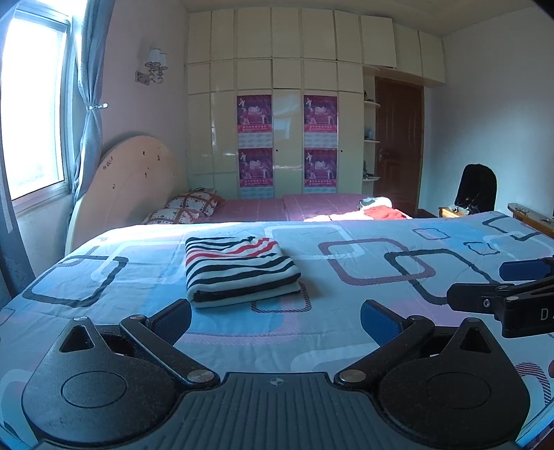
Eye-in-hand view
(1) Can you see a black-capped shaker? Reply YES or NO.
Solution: NO
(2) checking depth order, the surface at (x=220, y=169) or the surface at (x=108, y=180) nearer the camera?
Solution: The surface at (x=108, y=180)
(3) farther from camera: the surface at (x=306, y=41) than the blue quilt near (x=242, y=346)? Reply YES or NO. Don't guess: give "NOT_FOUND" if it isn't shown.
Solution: YES
